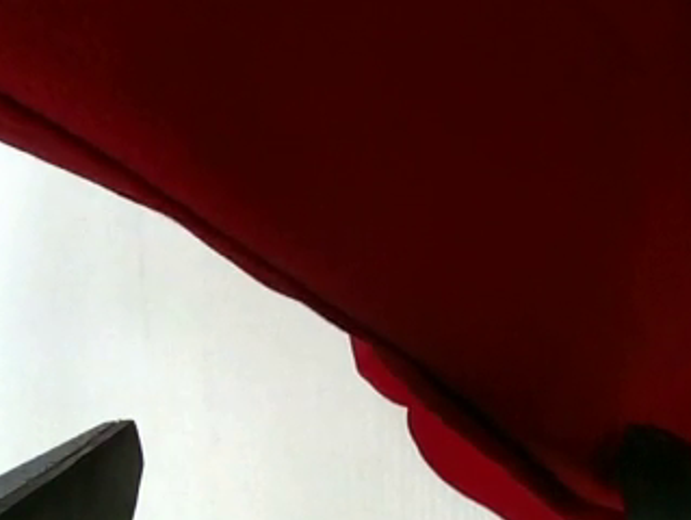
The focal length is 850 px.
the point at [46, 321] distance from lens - 19.5 inches.
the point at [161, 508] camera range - 17.3 inches.
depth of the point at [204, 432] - 16.4 inches.
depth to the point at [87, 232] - 18.6 inches.
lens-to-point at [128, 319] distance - 17.8 inches.
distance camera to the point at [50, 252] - 19.4 inches.
